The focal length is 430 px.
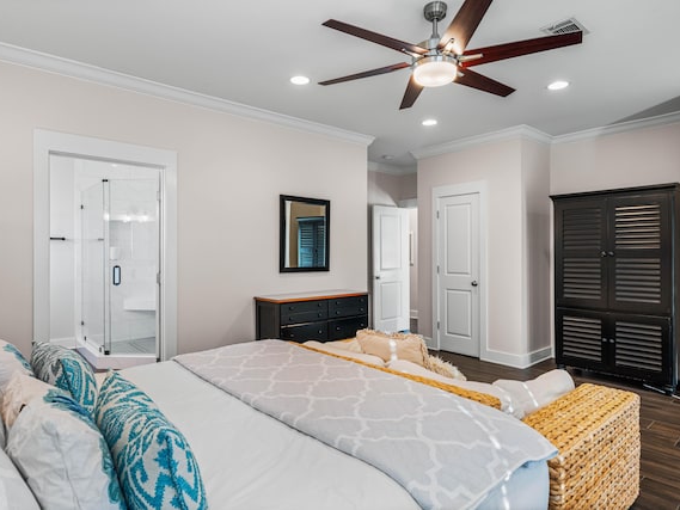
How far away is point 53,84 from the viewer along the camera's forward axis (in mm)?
3100

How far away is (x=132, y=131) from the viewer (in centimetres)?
344

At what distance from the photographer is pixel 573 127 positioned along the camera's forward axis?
4.67m

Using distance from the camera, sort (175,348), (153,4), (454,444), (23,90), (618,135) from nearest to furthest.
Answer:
(454,444) < (153,4) < (23,90) < (175,348) < (618,135)

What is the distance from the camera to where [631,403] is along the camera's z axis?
1904 mm

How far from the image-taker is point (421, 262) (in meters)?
5.78

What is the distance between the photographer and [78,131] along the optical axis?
126 inches

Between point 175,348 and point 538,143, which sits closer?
point 175,348

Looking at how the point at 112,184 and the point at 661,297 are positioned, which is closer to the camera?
the point at 661,297

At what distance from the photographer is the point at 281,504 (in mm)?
1068

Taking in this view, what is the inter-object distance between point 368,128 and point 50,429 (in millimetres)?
4232

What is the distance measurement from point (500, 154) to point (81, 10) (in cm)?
406

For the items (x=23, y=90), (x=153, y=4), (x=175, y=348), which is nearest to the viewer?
(x=153, y=4)

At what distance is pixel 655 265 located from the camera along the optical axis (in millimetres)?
3838

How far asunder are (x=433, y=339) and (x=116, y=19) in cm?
467

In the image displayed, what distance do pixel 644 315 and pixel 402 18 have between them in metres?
3.39

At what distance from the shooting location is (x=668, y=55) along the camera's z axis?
2942 millimetres

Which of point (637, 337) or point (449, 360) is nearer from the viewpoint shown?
point (637, 337)

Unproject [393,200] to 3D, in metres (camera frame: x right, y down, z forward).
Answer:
(0.85, -0.87, 6.83)

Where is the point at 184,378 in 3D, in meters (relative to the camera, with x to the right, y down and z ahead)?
(-0.75, 0.59, 2.10)

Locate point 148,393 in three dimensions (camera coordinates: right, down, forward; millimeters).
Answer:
(-818, 594, 1873)

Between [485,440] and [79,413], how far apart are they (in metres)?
1.14

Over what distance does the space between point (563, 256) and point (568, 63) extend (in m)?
2.03
